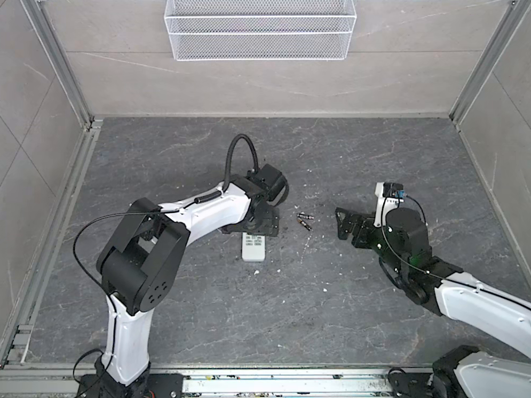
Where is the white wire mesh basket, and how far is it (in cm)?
(227, 31), 89.6 cm
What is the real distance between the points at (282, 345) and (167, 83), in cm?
76.6
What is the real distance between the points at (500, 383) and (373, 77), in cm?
81.2
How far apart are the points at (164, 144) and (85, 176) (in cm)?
23.6
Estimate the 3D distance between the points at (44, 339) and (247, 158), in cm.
64.6
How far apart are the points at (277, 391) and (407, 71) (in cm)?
89.2
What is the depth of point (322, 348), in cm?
80.9
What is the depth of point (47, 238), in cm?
102.1
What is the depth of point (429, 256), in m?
0.681
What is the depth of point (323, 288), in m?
0.885
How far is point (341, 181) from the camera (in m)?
1.082
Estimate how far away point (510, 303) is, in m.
0.524
